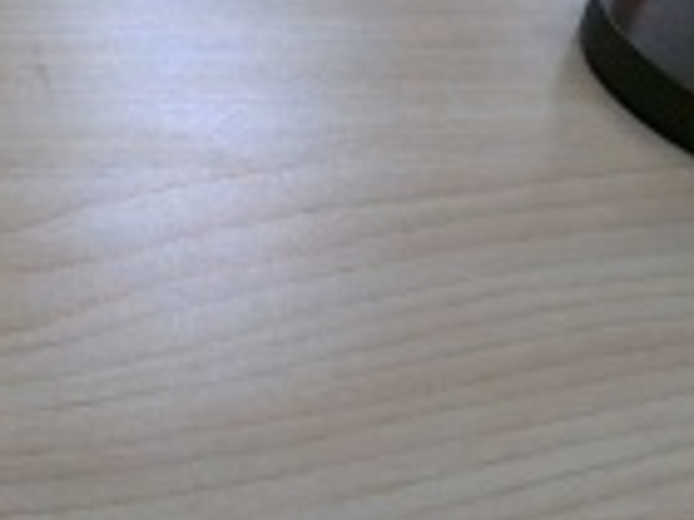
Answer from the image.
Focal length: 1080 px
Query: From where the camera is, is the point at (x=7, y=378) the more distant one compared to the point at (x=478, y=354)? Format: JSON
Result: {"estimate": false}
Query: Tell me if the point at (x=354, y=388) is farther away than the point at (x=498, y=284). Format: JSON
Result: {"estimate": false}
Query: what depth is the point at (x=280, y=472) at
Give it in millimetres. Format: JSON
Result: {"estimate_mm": 153}
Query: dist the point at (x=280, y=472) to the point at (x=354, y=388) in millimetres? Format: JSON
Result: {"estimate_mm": 22}
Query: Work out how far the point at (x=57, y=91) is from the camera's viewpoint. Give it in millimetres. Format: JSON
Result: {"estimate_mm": 218}
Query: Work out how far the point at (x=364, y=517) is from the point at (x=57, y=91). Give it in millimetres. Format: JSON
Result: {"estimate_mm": 115}
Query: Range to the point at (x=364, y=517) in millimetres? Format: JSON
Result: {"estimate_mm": 150}
